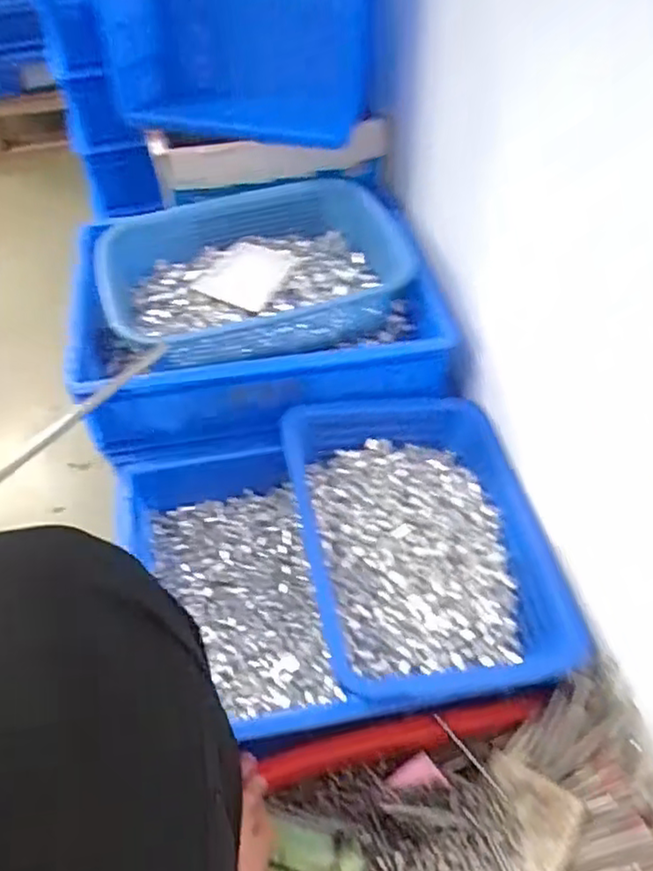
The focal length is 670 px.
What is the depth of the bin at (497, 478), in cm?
67.5
